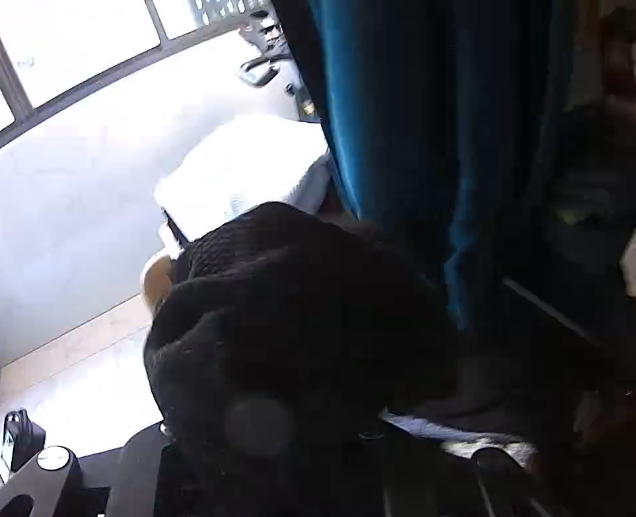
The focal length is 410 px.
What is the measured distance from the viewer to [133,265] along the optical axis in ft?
5.969

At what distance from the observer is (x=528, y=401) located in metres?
0.391

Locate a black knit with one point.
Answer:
[278, 316]

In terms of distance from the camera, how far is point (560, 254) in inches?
20.21

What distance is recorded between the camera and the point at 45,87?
130.2 cm

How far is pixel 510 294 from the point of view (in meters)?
0.527

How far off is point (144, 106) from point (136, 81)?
0.117m

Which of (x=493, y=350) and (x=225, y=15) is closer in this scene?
(x=493, y=350)

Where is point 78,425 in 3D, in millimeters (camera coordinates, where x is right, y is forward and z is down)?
(-912, 1297, 675)

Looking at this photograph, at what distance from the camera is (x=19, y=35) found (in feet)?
3.700

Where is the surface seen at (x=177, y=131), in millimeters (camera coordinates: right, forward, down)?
(-605, 1641, -557)

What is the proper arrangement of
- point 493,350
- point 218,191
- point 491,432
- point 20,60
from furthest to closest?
point 20,60 → point 218,191 → point 493,350 → point 491,432

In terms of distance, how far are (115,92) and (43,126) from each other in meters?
0.342

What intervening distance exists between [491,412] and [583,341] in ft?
0.530

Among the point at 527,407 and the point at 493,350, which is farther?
the point at 493,350

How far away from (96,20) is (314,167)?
1.404 metres

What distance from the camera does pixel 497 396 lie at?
16.08 inches

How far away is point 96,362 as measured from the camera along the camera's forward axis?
5.126ft
